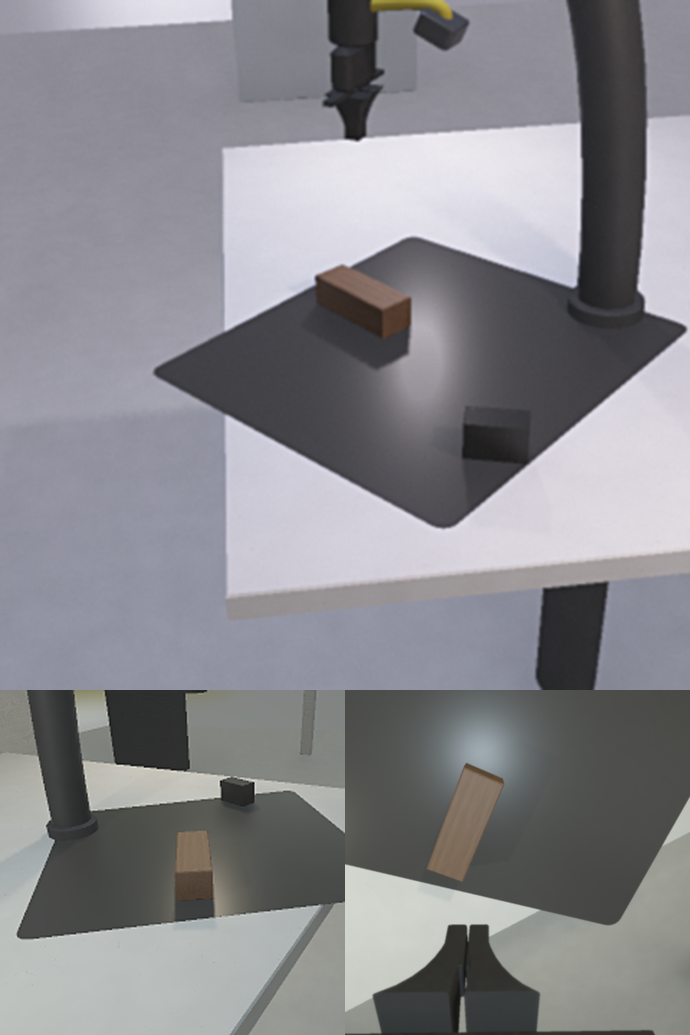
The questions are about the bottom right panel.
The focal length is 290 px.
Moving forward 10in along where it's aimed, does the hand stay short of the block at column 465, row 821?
no
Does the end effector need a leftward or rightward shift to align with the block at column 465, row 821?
left
